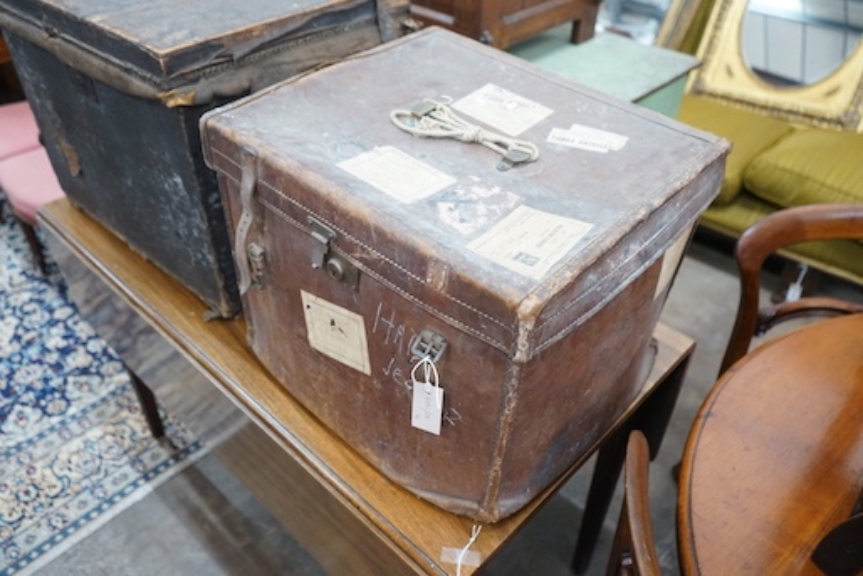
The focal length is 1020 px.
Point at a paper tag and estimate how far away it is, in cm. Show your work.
Location: (529, 240)
Opposite edges: (470, 249), (591, 227)
Size in pixels = √((591 - 470)² + (249 - 227)²) = 123 px
Real size ≈ 15.5 cm
Depth = focal length · real size / size in pixels = 1020 · 15.5 / 123 = 128.5 cm
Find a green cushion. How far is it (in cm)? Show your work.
Location: (736, 133)
Opposite edges: (687, 94), (751, 158)
Size in pixels = √((751 - 687)² + (158 - 94)²) = 91 px
Real size ≈ 29.2 cm
Depth = focal length · real size / size in pixels = 1020 · 29.2 / 91 = 327.3 cm
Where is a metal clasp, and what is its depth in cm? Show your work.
Location: (329, 256)
Opposite edges: (309, 217), (353, 289)
Size in pixels = √((353 - 309)² + (289 - 217)²) = 84 px
Real size ≈ 11.4 cm
Depth = focal length · real size / size in pixels = 1020 · 11.4 / 84 = 138.4 cm
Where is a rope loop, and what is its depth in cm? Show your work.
Location: (462, 131)
Opposite edges: (395, 109), (538, 157)
Size in pixels = √((538 - 395)² + (157 - 109)²) = 151 px
Real size ≈ 22.1 cm
Depth = focal length · real size / size in pixels = 1020 · 22.1 / 151 = 149.3 cm
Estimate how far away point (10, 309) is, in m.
2.900
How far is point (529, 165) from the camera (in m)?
1.433
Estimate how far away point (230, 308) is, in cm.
181.0
